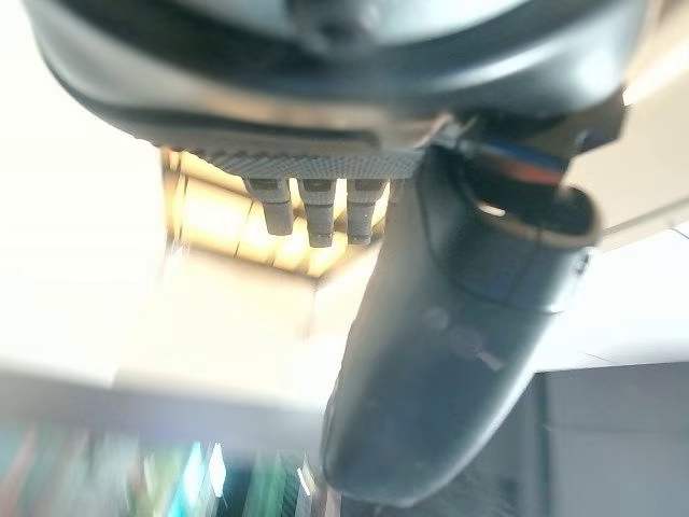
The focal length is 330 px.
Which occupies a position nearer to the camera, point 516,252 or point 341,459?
point 516,252

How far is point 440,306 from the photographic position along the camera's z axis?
0.155 feet

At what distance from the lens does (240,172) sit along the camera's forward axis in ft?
0.270

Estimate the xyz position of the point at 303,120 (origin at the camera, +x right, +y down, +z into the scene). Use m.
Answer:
(-0.008, -0.023, 0.049)

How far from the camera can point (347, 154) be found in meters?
0.062

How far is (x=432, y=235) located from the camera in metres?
0.048

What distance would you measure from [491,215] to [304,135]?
3.2 cm

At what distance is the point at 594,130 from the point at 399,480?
71mm

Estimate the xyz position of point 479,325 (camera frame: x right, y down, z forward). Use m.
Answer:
(0.018, 0.008, 0.049)

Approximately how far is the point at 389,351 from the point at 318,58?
44 mm

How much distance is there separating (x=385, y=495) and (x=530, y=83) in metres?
0.082

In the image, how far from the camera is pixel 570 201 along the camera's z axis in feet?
0.156

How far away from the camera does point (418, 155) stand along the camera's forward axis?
6.2 cm

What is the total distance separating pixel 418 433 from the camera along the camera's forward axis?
2.44 inches

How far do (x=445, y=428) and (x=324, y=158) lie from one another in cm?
5.7

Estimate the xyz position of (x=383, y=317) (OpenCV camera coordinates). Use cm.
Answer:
(0.4, 0.7, 5.4)

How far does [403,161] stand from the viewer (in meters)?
0.067

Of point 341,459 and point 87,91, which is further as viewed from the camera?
point 341,459

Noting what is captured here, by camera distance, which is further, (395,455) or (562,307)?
(395,455)

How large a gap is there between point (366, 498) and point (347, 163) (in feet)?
0.250

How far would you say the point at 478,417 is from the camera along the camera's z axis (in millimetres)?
55
